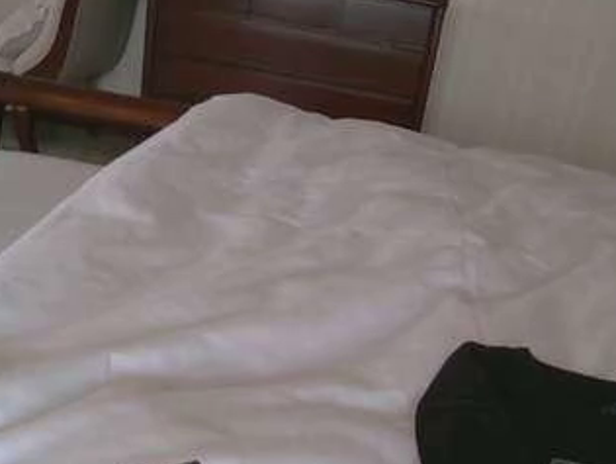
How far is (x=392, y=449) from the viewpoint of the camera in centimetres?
51.7

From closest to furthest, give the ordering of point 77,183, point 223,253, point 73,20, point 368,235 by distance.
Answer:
point 223,253 → point 368,235 → point 77,183 → point 73,20

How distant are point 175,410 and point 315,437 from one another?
9.7 cm

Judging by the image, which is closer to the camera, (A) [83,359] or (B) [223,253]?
(A) [83,359]

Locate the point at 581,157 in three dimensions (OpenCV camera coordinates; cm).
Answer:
(128.4, -34.5, 360.9)

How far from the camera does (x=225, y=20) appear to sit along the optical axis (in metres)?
3.083

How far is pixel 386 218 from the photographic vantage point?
3.436 ft

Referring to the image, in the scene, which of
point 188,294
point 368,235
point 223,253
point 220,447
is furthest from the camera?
point 368,235

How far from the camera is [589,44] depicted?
345.7 cm

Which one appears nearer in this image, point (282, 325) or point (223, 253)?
point (282, 325)

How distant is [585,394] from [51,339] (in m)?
0.442

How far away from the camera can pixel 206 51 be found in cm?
312.4

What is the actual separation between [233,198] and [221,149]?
9.25 inches

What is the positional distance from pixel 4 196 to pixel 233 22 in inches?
73.07

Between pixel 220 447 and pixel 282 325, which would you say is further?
pixel 282 325

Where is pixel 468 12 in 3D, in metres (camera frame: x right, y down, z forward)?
(0.707, -0.958, 3.458)

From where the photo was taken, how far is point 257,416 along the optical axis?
530 millimetres

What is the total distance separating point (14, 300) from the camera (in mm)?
634

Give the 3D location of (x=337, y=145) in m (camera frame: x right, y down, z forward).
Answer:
(0.053, -0.151, 1.395)

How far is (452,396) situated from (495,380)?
62 mm

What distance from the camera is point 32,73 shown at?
2942mm

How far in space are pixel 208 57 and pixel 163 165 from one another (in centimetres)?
214.7

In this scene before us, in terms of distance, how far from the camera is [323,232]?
96.3 centimetres
